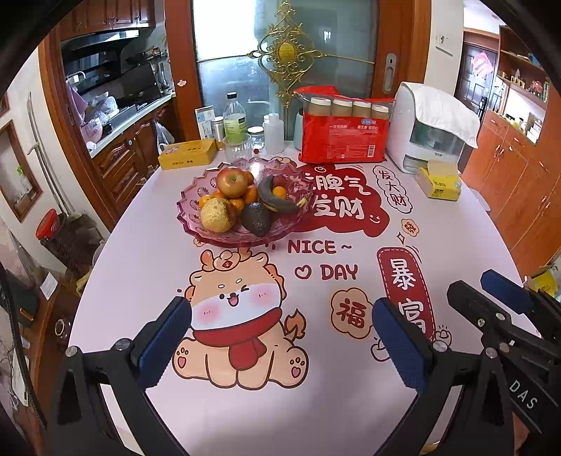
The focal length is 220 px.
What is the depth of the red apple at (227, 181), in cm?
44.7
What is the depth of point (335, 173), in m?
0.585
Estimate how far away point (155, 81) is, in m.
1.370
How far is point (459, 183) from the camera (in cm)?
48.1
